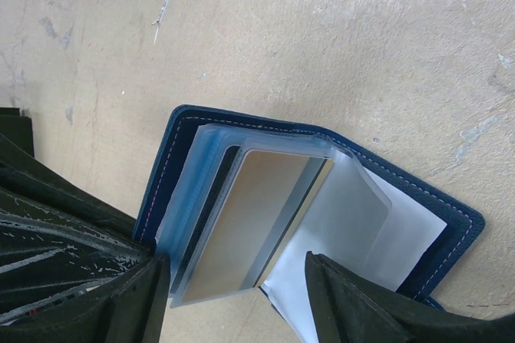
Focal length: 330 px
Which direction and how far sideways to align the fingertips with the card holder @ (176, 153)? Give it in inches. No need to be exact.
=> Roughly 1 inch left.
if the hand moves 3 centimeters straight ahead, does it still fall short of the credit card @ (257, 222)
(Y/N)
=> N
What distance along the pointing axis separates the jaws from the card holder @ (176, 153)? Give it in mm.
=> 10 millimeters more.
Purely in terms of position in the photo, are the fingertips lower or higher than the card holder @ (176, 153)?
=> In the photo, the fingertips appear lower than the card holder @ (176, 153).
